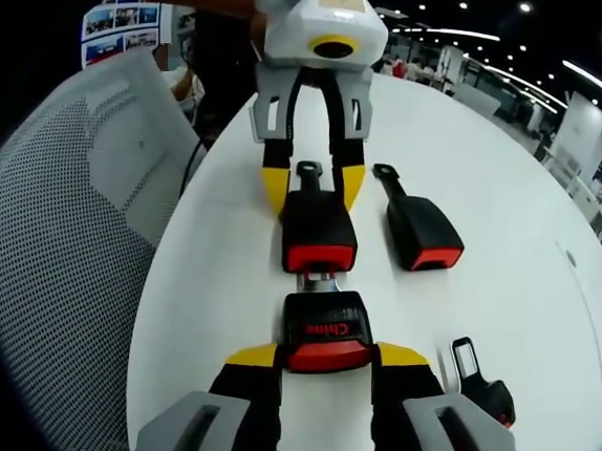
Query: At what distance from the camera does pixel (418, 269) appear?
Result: I'd estimate 0.158 metres.
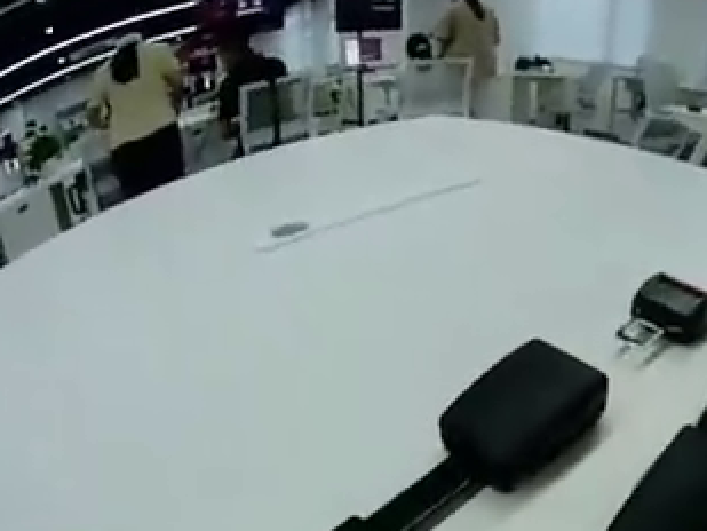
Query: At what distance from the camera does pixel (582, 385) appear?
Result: I'd estimate 0.198 metres.
